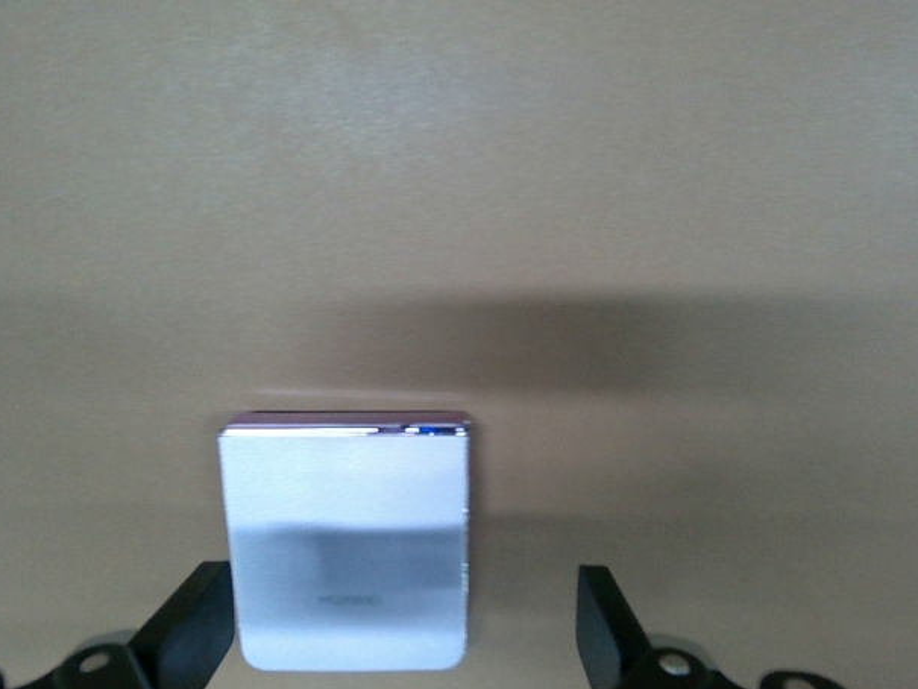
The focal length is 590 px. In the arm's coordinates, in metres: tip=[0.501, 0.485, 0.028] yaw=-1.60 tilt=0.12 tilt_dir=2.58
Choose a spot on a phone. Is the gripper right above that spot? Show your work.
Phone: pixel (348, 537)
Where the gripper would land: (416, 553)
Gap right in the image ≈ -0.020 m
Gap up in the image ≈ 0.005 m
Image right, in the arm's axes = (cos(yaw), sin(yaw)) = (cos(-1.60), sin(-1.60)) = (-0.029, -1.000)
Image up, in the arm's axes = (-sin(yaw), cos(yaw)) = (1.000, -0.029)
Move = gap right × image right + gap up × image up = -0.020 × (-0.029, -1.000) + 0.005 × (1.000, -0.029) = (0.006, 0.020) m
New position = tip + move = (0.501, 0.485) + (0.006, 0.020) = (0.507, 0.505) m
Distance to move = √(0.006² + 0.020²) = 0.021 m
Lined up (within 0.02 m)? 0.021 ≥ 0.02, so no
